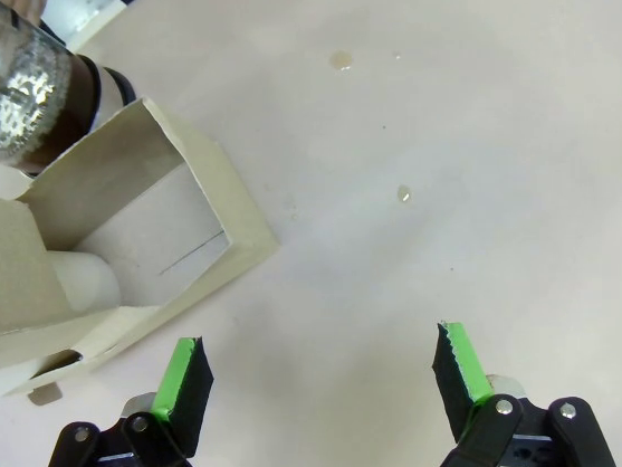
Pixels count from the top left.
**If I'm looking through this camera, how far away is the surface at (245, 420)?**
In this image, the depth of the surface at (245, 420) is roughly 241 mm.

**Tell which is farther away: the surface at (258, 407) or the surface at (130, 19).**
Comparing the surface at (130, 19) and the surface at (258, 407), the more distant object is the surface at (130, 19).

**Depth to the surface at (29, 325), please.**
The camera depth at the surface at (29, 325) is 128 mm.

